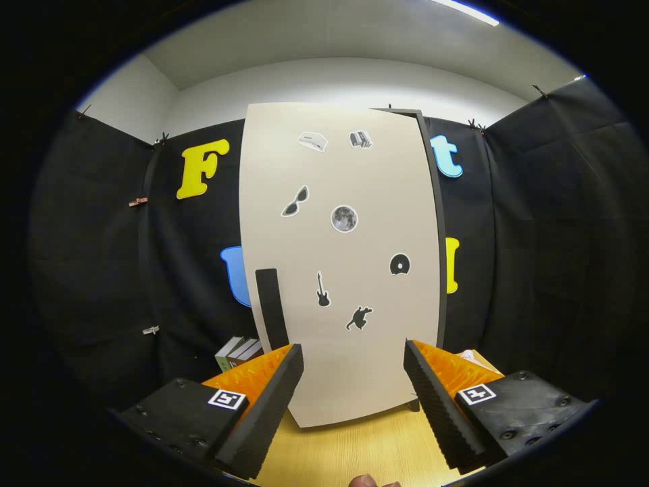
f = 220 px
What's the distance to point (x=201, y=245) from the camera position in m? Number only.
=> 0.798
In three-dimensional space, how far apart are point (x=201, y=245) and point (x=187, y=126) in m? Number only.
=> 0.853
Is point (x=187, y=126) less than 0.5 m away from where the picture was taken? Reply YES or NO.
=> NO.
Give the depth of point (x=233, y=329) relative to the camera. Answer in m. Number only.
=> 0.786
